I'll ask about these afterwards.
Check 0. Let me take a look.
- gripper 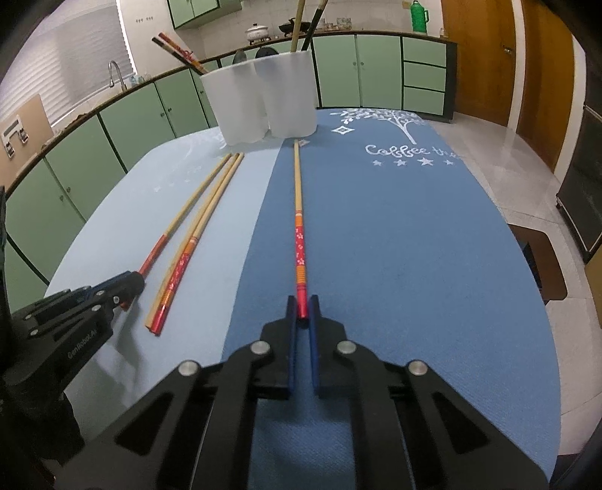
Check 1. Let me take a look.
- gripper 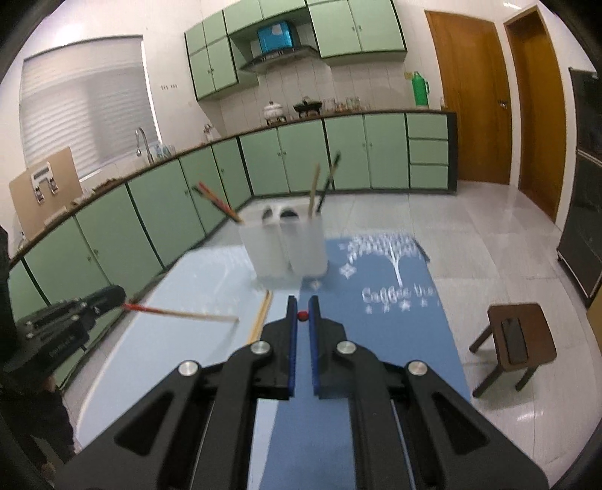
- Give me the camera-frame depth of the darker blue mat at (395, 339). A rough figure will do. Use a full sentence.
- The camera sees the darker blue mat at (395, 339) at a depth of 272 mm.
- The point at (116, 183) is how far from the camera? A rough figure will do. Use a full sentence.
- As far as I can tell, the point at (116, 183) is 1084 mm from the camera.
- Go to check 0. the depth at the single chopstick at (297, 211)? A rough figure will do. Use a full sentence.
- The camera is separated from the single chopstick at (297, 211) by 183 mm.
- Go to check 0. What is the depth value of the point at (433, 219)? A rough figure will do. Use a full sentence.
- The point at (433, 219) lies at roughly 162 mm from the camera.
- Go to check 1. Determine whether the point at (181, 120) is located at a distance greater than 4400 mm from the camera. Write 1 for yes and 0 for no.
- 0
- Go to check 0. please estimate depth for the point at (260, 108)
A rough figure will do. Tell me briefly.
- The scene depth at the point at (260, 108) is 277 mm.
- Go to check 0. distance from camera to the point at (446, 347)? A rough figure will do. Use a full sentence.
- The point at (446, 347) appears at a camera distance of 100 mm.
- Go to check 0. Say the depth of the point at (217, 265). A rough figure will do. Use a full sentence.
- The camera sees the point at (217, 265) at a depth of 164 mm.
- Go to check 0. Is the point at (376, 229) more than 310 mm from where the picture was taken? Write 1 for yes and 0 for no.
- 0
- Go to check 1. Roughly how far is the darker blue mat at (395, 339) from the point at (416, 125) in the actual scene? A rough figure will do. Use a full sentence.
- The distance separating the darker blue mat at (395, 339) and the point at (416, 125) is roughly 1936 mm.
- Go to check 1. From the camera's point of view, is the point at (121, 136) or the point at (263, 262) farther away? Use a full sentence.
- Comparing the point at (263, 262) with the point at (121, 136), the object at greater depth is the point at (121, 136).
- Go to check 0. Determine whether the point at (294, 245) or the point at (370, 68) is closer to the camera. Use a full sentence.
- Of the point at (294, 245) and the point at (370, 68), the camera is closer to the point at (294, 245).
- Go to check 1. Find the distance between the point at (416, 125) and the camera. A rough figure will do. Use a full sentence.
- The z-distance from the camera to the point at (416, 125) is 1585 mm.
